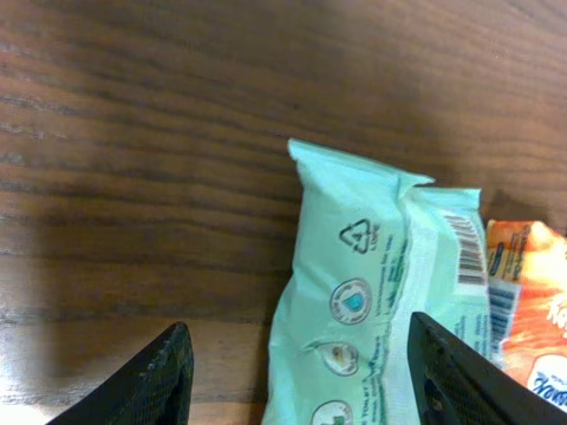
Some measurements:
After a horizontal flip of this frame, like a selfie preview, where would the green packet at (390, 260) appear: right or left? Format: JSON

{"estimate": "left"}

If the gripper is at the image centre, which way, left or right, must it move in the image to get away from the green packet at (390, 260)? Format: JSON

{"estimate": "left"}

